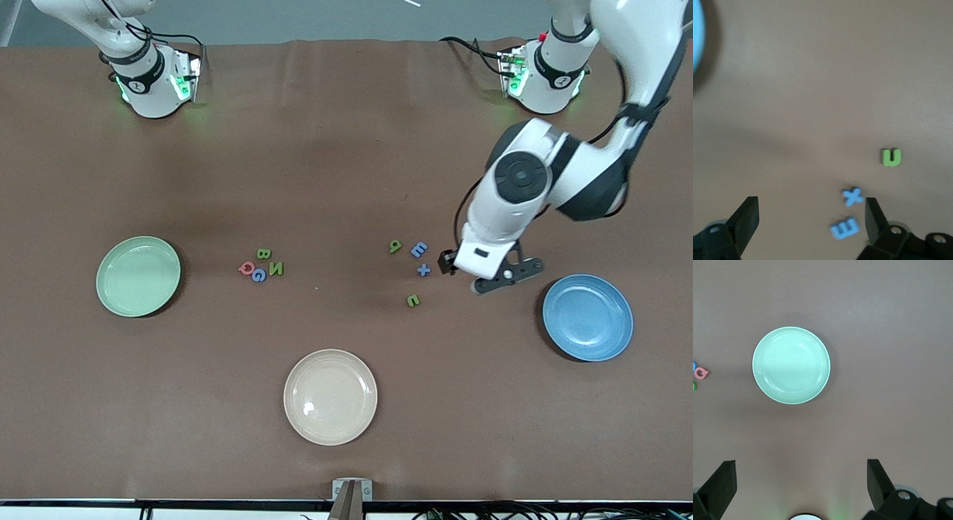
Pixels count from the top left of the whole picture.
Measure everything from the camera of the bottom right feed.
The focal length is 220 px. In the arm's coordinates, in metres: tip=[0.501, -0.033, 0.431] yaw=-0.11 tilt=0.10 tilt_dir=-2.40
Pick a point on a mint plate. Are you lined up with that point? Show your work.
Mint plate: pixel (791, 366)
Spot straight below the gripper: (820, 375)
Offset right in the picture: about -0.076 m
Offset up in the picture: about 0.024 m
Picture right, in the arm's axes = (cos(yaw), sin(yaw)) = (cos(-0.11), sin(-0.11)) = (0.994, -0.110)
Picture up, in the arm's axes = (-sin(yaw), cos(yaw)) = (0.110, 0.994)
Move = offset right * picture right + offset up * picture up = -0.076 * (0.994, -0.110) + 0.024 * (0.110, 0.994) = (-0.073, 0.032) m
Target = tip + move = (0.501, -0.033) + (-0.073, 0.032) = (0.428, -0.001) m
Length of the move = sqrt((-0.073)^2 + 0.032^2) = 0.080 m
Lined up (within 0.02 m)? 0.080 >= 0.02, so no
